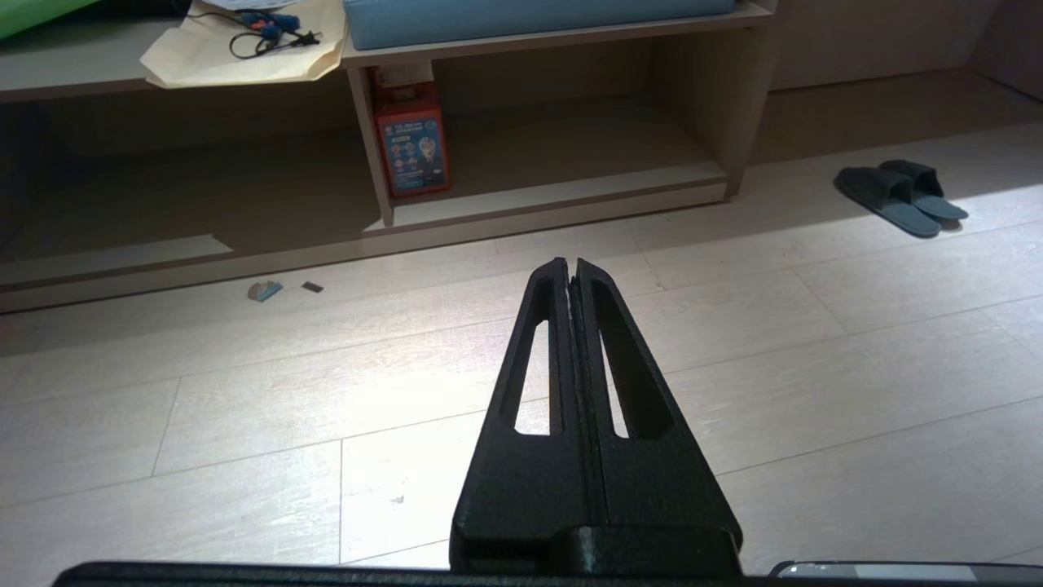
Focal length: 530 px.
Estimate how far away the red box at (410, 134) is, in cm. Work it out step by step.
True size ≈ 19.2 cm
Endpoints: (404, 102), (423, 192)
Size in pixels = √((423 − 404)² + (192 − 102)²) = 92 px
Distance = focal length × true size / size in pixels = 530 × 19.2 / 92 = 110.6 cm
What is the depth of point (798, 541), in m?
0.719
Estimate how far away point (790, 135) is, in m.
1.503
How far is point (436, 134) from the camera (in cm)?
111.3
